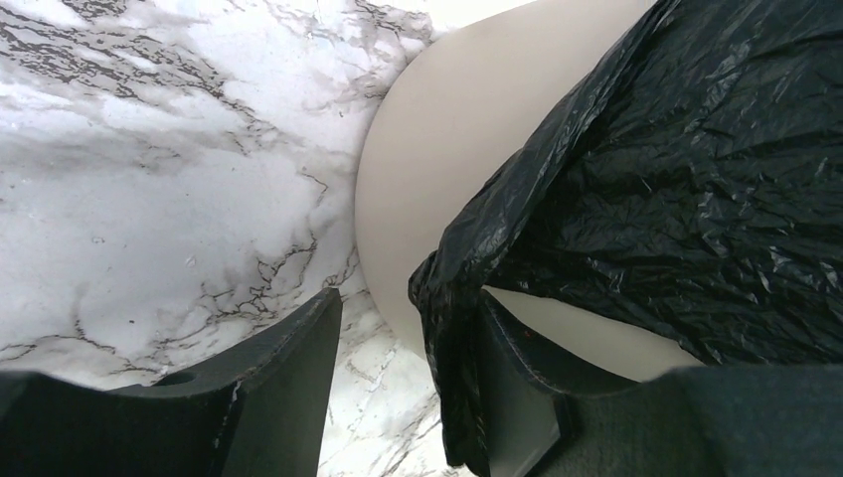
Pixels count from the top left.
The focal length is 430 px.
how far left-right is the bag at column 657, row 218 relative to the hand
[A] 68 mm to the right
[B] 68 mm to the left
[A]
